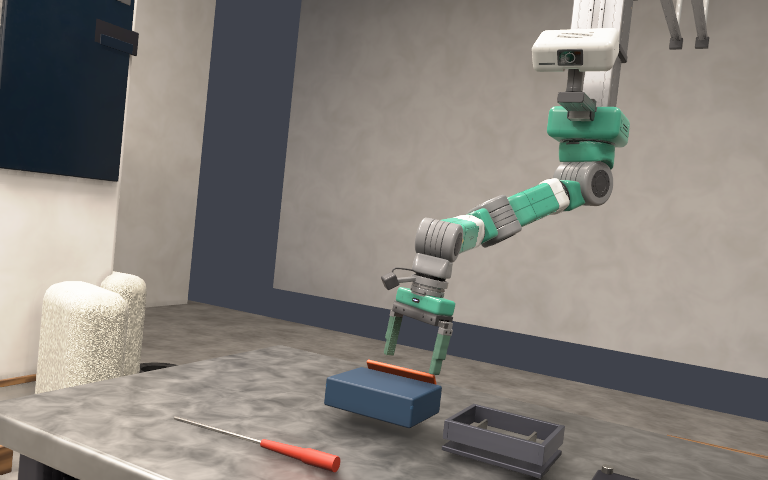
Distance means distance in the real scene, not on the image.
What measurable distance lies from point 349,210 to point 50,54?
18.729 feet

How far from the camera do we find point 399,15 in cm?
858.4

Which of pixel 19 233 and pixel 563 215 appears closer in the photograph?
pixel 19 233

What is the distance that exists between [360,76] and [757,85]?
187.13 inches

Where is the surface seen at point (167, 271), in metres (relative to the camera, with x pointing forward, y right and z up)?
(7.016, -2.348, -0.342)

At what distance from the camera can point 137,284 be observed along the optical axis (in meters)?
3.89

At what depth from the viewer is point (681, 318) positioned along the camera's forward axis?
6.89 m

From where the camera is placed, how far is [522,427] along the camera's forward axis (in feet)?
3.56

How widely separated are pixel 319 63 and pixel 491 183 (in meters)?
3.14

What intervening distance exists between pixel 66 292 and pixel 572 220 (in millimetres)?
5682

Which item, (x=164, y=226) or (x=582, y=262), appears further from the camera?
(x=582, y=262)

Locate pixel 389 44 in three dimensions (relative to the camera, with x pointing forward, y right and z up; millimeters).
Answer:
(8648, 74, 2613)

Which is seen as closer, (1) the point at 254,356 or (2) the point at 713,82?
(1) the point at 254,356

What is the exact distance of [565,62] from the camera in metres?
1.46

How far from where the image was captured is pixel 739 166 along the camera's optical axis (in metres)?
6.66

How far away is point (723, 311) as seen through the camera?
6.71 metres

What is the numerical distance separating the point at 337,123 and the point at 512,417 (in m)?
8.20

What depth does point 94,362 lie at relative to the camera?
309.7 centimetres

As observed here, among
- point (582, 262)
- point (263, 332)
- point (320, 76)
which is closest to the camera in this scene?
point (263, 332)

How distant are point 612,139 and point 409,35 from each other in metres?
7.32

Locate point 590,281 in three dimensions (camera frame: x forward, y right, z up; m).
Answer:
(7.348, 2.345, -0.471)

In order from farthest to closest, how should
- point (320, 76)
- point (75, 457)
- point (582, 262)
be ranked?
point (320, 76)
point (582, 262)
point (75, 457)

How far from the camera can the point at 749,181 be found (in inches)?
260.44
